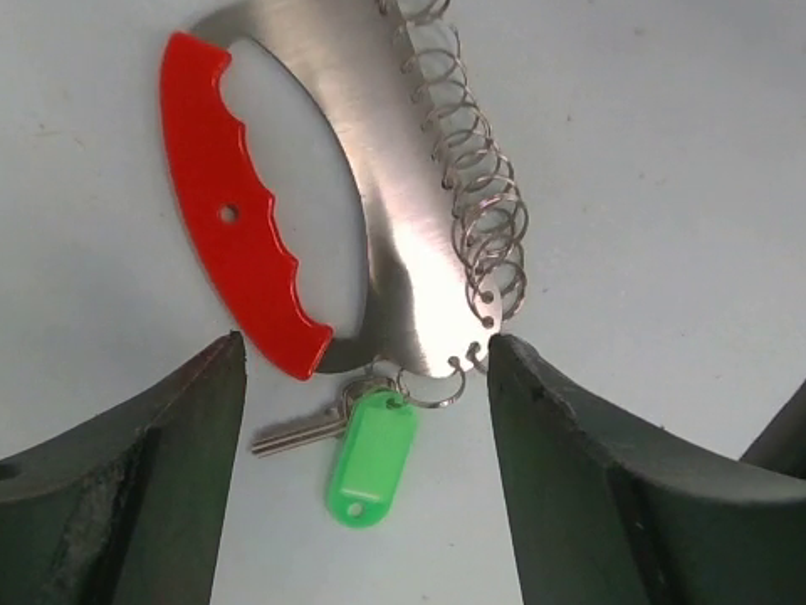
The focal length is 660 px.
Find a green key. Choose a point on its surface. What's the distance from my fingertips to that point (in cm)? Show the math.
Where the fingertips would meet: pixel (363, 352), depth ~ 14.9 cm
Green key: pixel (383, 427), depth ~ 21.7 cm
Ahead = object depth - fingertip depth = 21.7 - 14.9 = 6.8 cm
Right of the fingertips ~ 0.6 cm
Down from the fingertips ~ 3.3 cm
Distance = sqrt(ahead**2 + right**2 + down**2) = sqrt(6.8**2 + 0.6**2 + 3.3**2) = 7.6 cm
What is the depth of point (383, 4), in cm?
21.4
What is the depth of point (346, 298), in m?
0.22
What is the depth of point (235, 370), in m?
0.14
